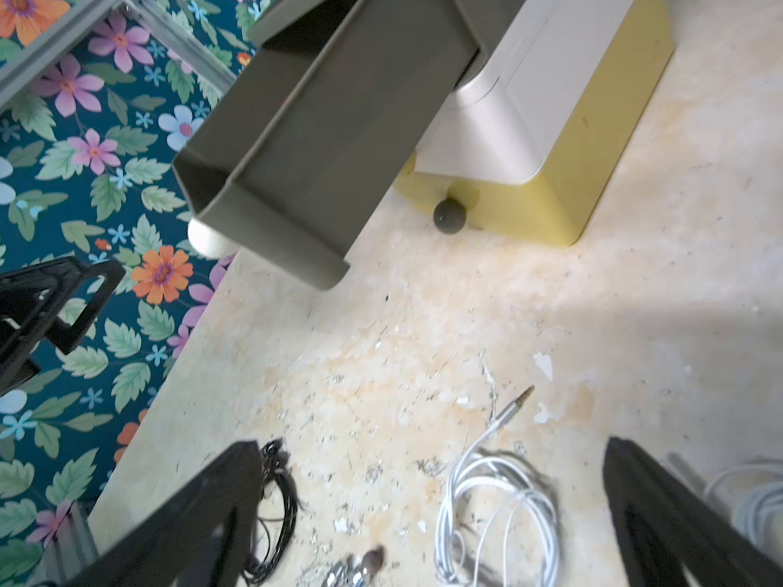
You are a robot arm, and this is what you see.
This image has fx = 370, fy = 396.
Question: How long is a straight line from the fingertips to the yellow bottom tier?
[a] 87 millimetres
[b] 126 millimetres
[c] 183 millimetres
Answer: c

